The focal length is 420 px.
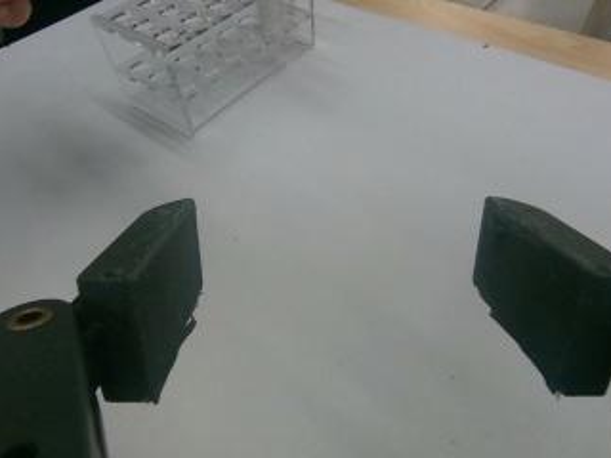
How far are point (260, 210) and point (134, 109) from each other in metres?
0.162

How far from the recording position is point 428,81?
1.109 ft

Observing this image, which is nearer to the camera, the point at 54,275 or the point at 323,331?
the point at 323,331

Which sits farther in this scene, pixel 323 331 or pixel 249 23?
pixel 249 23

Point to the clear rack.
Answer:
[199,48]

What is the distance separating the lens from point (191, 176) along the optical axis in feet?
0.951

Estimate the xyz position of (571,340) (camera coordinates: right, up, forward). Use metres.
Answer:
(0.049, -0.021, 0.075)

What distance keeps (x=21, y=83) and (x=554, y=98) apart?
0.458 metres

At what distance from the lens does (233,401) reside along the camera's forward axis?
7.71 inches

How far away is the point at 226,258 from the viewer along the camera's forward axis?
9.69 inches

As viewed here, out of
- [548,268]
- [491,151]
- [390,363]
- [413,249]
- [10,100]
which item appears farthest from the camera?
[10,100]

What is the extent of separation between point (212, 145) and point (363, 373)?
0.642ft

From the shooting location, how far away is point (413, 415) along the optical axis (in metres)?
0.186

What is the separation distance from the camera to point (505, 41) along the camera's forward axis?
404mm

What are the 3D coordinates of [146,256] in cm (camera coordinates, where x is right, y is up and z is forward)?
(-3.0, -0.5, 7.7)

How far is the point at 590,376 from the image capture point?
7.7cm

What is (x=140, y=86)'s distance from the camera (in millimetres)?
323

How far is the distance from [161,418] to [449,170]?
224mm
